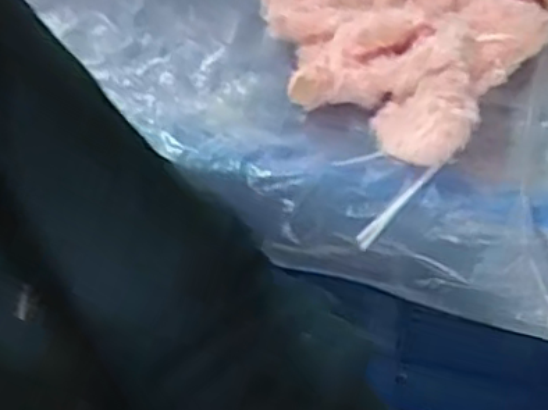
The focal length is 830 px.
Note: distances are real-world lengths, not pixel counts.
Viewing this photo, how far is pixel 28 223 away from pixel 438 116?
37.9 cm

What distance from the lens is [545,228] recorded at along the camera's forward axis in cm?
58.8

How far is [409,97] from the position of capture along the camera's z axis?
0.612 metres

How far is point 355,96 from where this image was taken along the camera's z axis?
64.4 cm

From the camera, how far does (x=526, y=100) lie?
643 millimetres

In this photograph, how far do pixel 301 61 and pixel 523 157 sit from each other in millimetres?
185

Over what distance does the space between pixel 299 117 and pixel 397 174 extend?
0.098 m

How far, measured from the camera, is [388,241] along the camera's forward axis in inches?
23.57

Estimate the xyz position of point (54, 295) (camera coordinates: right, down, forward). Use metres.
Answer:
(-0.071, 0.030, 0.285)

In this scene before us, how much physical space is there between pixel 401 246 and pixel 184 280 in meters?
0.282

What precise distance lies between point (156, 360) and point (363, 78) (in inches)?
13.90

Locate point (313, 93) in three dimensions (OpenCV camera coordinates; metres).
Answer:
(0.031, -0.083, 0.636)

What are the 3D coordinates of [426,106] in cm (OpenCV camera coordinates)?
(10.9, -7.1, 59.4)

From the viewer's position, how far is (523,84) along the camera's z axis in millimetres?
652

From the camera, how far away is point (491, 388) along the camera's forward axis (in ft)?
2.710

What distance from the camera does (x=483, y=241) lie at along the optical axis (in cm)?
59.1

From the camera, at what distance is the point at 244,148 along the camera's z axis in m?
0.641
